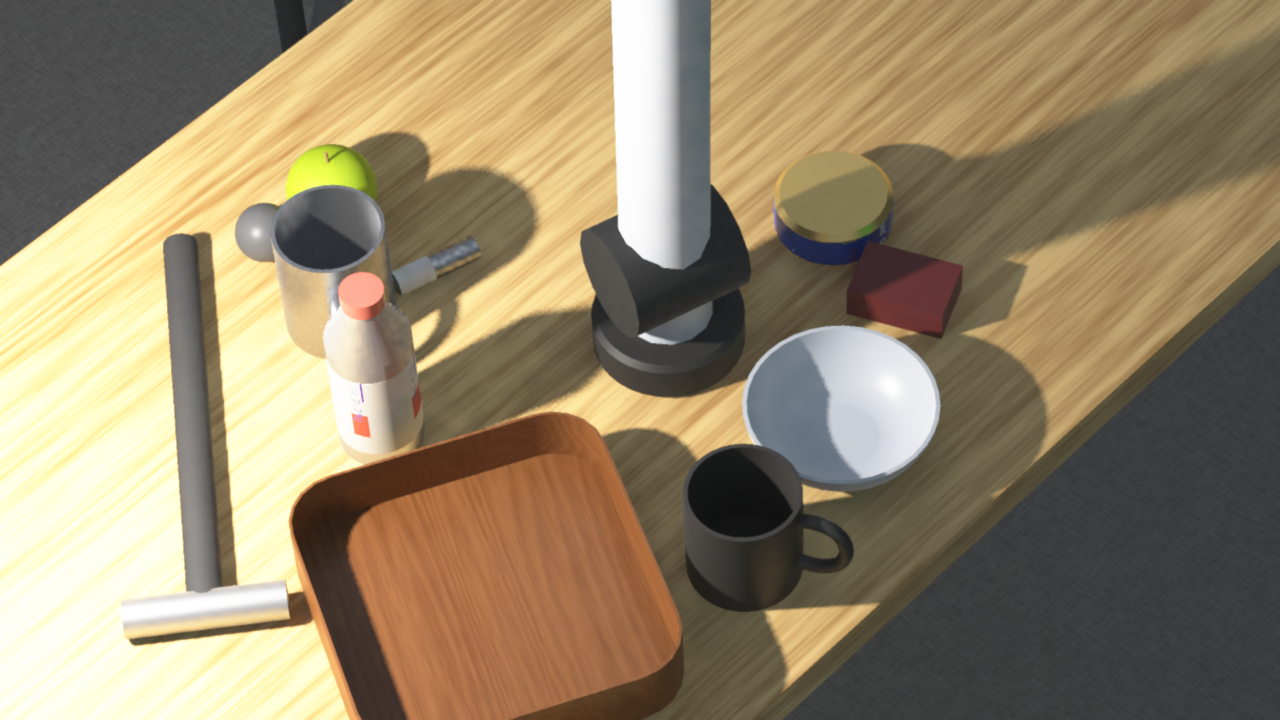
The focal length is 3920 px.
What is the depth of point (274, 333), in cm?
276.8
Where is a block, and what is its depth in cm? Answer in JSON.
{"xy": [904, 289], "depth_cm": 273.9}
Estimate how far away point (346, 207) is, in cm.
273.5
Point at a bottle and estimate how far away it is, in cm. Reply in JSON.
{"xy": [373, 373], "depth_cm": 261.1}
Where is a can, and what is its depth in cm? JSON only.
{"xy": [832, 207], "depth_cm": 277.5}
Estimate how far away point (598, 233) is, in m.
2.65
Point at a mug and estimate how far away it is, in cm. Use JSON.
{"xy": [750, 529], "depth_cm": 264.6}
